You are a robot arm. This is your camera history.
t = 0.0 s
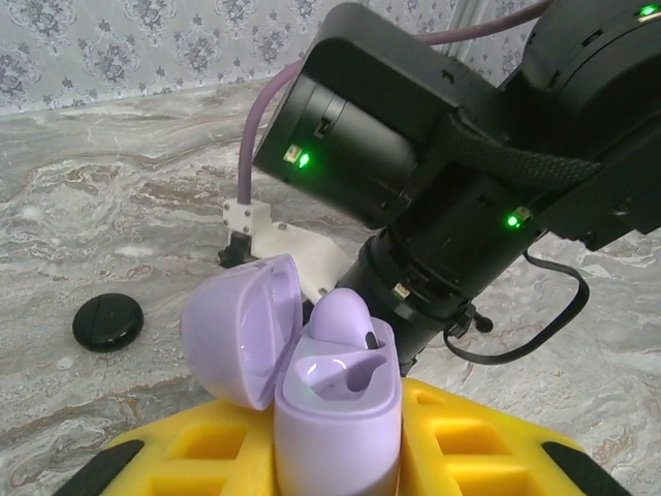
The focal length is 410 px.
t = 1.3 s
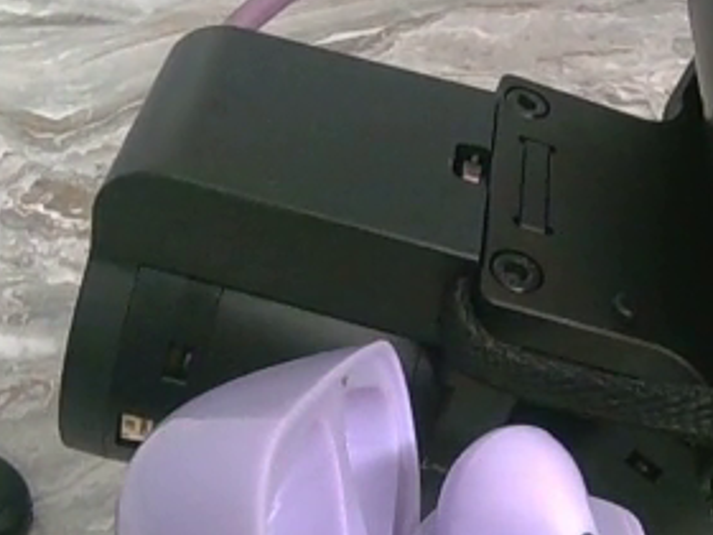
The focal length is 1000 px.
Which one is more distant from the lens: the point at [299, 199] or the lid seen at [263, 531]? the point at [299, 199]
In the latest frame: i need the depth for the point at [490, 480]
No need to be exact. 3 inches
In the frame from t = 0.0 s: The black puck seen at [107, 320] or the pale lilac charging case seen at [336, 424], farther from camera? the black puck
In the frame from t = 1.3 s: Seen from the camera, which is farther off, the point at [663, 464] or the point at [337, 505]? the point at [663, 464]
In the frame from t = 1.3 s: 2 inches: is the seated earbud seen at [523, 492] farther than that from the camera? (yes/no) yes
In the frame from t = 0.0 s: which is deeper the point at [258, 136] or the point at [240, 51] the point at [240, 51]
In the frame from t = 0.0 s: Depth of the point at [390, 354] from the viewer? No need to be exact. 3 inches
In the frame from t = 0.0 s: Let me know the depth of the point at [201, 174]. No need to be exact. 18 inches
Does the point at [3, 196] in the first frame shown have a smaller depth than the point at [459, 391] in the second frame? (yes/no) no
